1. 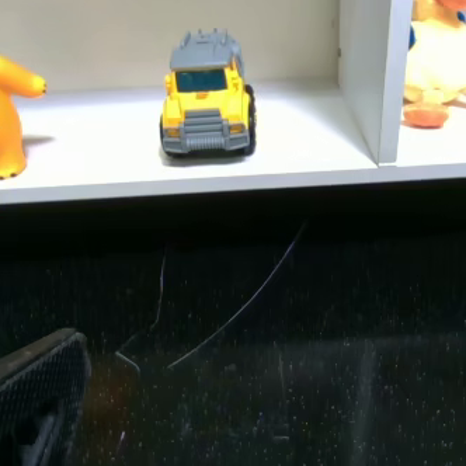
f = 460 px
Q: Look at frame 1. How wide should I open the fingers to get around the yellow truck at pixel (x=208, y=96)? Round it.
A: 0.06 m
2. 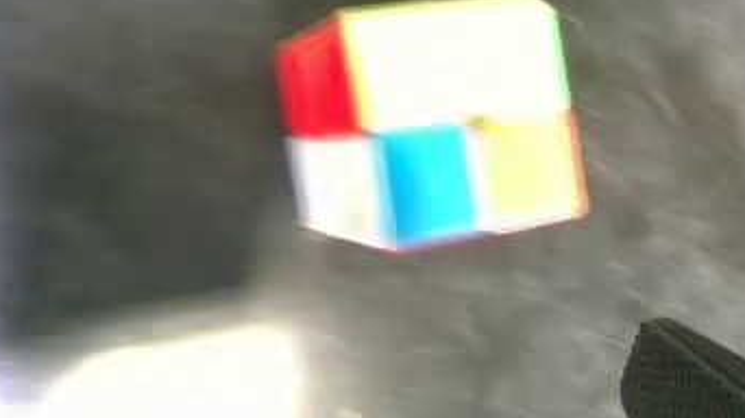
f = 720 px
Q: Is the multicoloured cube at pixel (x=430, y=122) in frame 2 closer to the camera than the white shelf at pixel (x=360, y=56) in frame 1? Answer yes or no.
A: yes
